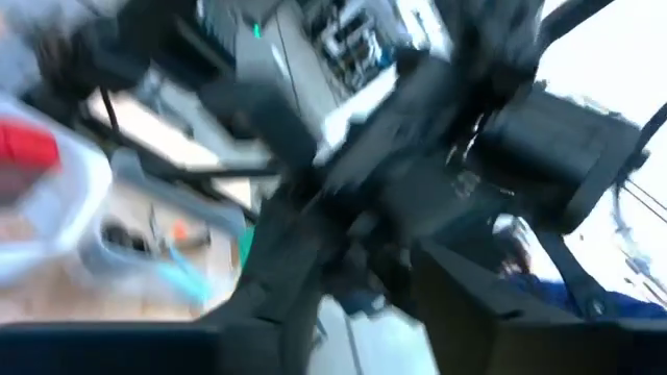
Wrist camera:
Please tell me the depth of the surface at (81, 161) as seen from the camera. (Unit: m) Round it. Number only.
0.36
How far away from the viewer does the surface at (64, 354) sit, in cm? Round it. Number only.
4
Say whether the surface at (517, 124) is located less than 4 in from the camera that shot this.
no
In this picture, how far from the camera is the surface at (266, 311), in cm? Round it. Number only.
6
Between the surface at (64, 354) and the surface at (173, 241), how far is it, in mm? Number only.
489
